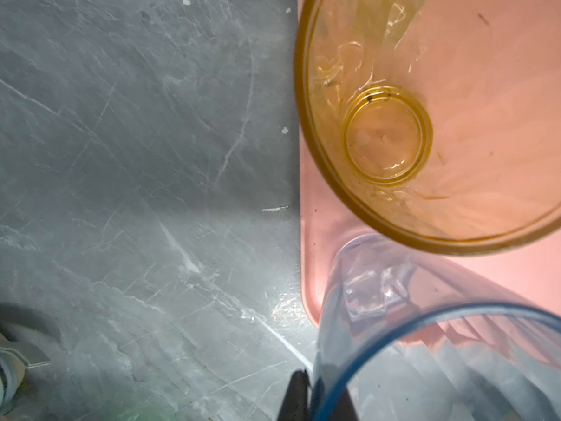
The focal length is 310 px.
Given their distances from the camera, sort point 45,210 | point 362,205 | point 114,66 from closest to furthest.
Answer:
point 362,205, point 114,66, point 45,210

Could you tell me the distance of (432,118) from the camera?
0.196 metres

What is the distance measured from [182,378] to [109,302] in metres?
0.077

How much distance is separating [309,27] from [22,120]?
26.2 centimetres

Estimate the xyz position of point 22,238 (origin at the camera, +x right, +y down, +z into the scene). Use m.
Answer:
(-0.191, 0.019, 0.262)

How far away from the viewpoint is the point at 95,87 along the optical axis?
9.45 inches

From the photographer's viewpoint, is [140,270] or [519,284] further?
[140,270]

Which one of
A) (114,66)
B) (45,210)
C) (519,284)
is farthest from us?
(45,210)

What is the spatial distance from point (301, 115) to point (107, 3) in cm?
22.8

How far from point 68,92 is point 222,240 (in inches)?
5.79

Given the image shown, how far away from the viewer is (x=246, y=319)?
0.237m

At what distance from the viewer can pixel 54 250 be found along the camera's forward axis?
258 mm

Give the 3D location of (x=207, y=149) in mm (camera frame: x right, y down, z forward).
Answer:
(-50, -41, 230)

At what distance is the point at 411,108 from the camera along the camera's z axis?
0.198 meters

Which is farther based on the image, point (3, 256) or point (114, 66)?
point (3, 256)

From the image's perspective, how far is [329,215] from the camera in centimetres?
21.4

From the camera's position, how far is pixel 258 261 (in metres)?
0.231

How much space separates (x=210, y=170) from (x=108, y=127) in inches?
3.10

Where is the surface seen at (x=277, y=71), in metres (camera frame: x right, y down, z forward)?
(-0.001, -0.089, 0.216)

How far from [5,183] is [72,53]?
0.104 m

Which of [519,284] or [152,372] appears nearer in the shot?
[519,284]

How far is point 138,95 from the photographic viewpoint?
23.5cm

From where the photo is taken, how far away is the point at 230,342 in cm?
24.1
